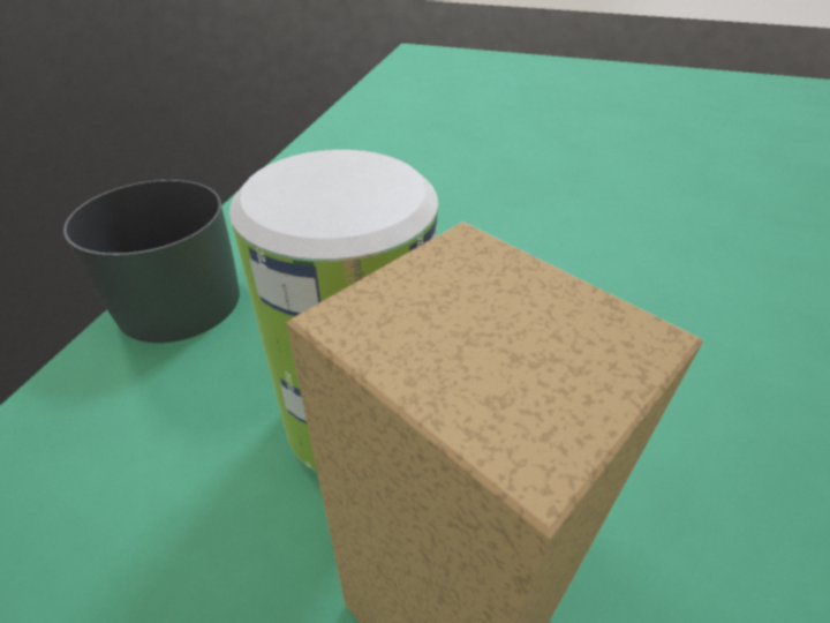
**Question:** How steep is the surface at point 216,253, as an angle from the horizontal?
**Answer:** 89°

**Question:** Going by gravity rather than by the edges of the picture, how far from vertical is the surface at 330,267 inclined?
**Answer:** 1°

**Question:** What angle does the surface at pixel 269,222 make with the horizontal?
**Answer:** 2°

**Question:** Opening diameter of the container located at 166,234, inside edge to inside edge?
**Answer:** 7.4 centimeters

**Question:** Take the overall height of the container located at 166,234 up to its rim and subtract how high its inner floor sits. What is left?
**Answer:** 5.7 centimeters

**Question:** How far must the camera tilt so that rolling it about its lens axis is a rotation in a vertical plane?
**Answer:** 41°

